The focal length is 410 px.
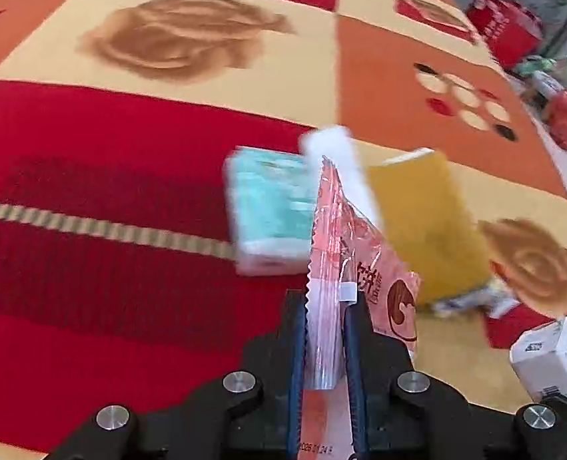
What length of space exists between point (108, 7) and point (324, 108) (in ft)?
0.849

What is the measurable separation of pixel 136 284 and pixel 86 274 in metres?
0.030

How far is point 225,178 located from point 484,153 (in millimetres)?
280

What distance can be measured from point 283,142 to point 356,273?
19.3cm

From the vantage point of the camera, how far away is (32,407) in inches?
6.33

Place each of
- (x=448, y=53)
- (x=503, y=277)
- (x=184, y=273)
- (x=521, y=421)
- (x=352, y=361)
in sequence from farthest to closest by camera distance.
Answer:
(x=448, y=53) → (x=503, y=277) → (x=184, y=273) → (x=352, y=361) → (x=521, y=421)

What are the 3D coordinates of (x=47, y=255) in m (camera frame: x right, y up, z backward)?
(-0.136, -0.016, -0.208)

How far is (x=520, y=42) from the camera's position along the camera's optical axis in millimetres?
1766

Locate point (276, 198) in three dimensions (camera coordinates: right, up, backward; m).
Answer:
(-0.004, 0.019, -0.241)

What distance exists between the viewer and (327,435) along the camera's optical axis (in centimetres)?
10.7

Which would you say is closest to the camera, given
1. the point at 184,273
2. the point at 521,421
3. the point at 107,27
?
the point at 521,421

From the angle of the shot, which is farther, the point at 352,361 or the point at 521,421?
the point at 352,361

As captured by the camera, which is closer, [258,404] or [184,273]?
[258,404]

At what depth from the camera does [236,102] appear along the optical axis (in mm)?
326

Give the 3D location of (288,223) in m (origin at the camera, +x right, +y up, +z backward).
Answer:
(0.003, 0.004, -0.235)

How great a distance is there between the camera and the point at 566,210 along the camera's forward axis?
0.386 meters

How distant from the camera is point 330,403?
0.368ft

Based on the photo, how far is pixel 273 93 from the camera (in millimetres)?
346

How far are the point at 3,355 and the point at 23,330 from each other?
0.060ft

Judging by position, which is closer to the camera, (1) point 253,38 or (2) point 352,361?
(2) point 352,361

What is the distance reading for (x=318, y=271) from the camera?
0.120 meters

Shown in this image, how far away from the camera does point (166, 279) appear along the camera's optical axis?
0.224 m

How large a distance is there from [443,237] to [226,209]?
13.7cm
